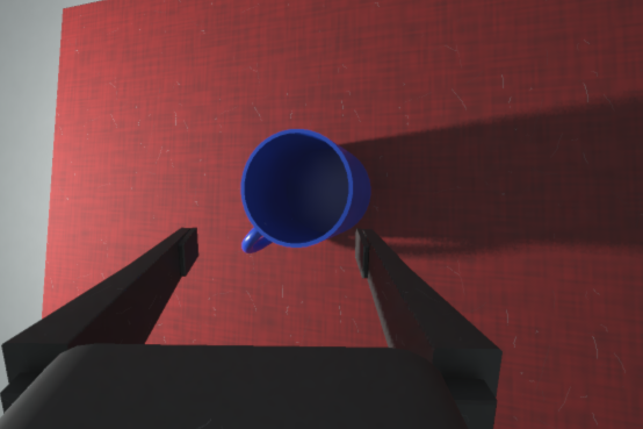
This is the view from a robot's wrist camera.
Input: Where is the mug left-right relative to the gripper fingers, and how far in cm?
Output: Right: 1.1 centimeters.
Input: Relative to my gripper, is the spot at pixel (x=432, y=133) on the left or the right?
Output: Right.
Input: Along the tool's pointing axis, how far past the tip is the spot at pixel (x=432, y=133) in cm?
Output: About 19.4 centimeters.
Input: to reach the spot at pixel (x=436, y=262) the gripper should move how much each direction in its frame
In cm, please.
Output: Right: 13.6 centimeters, down: 8.8 centimeters, forward: 15.9 centimeters.
Input: In the wrist-mounted camera's picture, how far above or below the tool's aim does the spot at pixel (x=432, y=133) appear in cm?
Output: Up: 2.7 centimeters.
